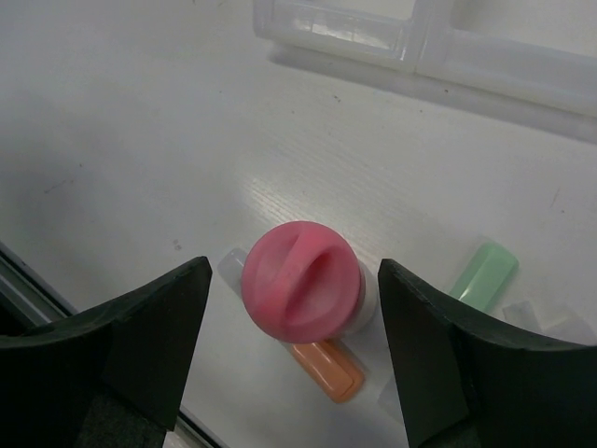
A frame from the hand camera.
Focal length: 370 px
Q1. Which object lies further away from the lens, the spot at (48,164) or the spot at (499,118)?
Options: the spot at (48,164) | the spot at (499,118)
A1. the spot at (48,164)

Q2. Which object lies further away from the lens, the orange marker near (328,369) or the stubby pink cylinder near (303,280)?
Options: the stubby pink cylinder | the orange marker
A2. the orange marker

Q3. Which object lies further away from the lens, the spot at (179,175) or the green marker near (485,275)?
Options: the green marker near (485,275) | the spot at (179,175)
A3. the spot at (179,175)

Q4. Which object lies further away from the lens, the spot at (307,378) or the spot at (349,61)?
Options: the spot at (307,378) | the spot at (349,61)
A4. the spot at (349,61)

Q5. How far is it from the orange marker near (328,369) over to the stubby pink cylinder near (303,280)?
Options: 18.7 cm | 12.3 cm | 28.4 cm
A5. 12.3 cm

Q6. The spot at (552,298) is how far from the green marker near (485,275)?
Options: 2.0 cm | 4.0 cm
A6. 4.0 cm

